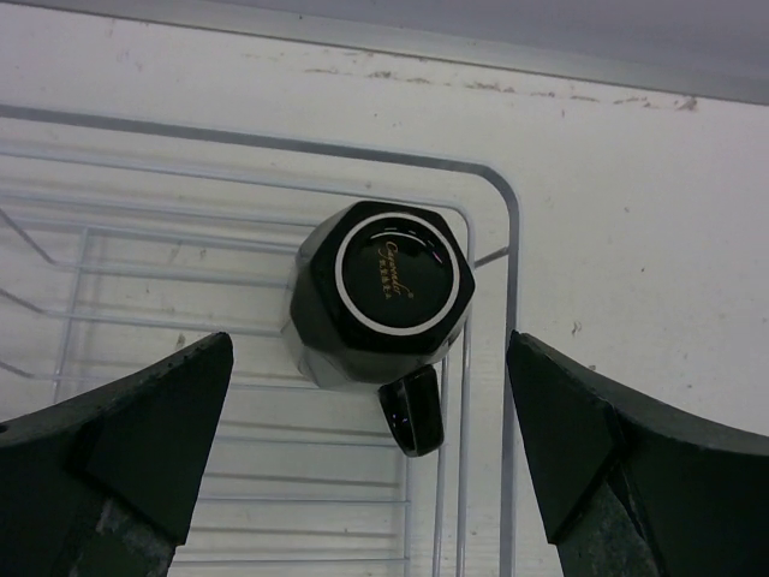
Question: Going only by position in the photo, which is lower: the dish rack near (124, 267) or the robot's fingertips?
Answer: the robot's fingertips

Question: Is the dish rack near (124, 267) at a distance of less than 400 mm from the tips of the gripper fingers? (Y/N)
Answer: Y

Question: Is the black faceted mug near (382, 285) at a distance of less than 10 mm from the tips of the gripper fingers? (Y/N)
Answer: N

